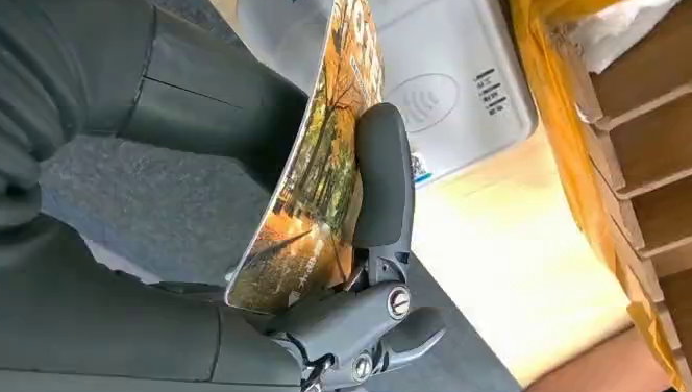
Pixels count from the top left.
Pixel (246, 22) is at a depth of 164 millimetres.
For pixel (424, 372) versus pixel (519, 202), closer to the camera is pixel (519, 202).
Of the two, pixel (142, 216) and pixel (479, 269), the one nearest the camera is pixel (479, 269).
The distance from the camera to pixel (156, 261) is 1508 millimetres.
